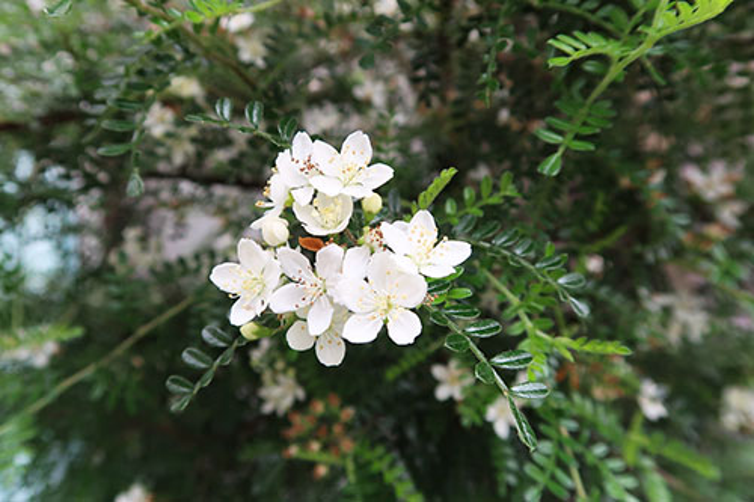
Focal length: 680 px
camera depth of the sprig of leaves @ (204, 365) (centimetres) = 17.7
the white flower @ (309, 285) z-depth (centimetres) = 16.2
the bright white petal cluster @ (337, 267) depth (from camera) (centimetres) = 16.1
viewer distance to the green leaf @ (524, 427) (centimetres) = 15.1
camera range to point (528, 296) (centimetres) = 19.5
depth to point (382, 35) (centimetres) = 22.1
